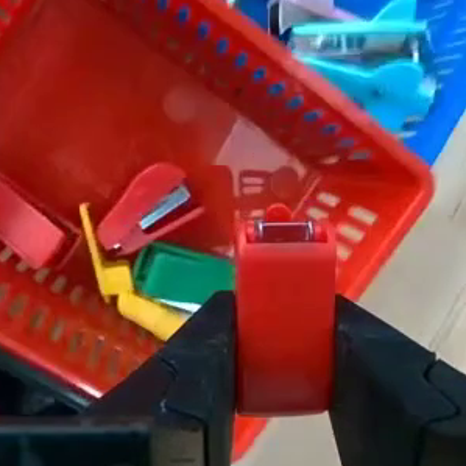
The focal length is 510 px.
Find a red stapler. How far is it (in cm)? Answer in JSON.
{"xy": [284, 320], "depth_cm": 8.8}
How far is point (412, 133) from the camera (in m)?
0.175
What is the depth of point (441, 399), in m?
0.063
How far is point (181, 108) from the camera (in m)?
0.192
